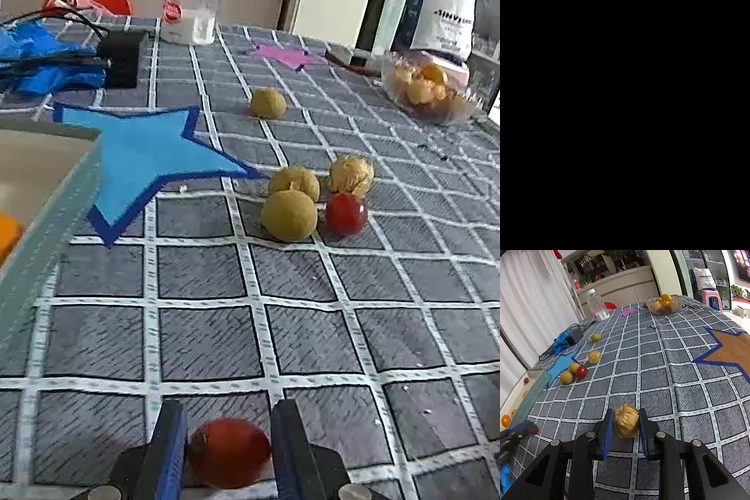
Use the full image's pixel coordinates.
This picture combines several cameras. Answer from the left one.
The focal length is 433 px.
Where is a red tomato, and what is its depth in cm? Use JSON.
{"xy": [229, 452], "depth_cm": 10.8}
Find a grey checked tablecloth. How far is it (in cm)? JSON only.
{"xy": [308, 318], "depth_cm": 17.8}
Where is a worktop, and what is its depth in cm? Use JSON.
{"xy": [238, 318], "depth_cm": 17.2}
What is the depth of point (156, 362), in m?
0.153
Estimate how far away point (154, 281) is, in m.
0.180
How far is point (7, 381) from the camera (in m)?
0.136
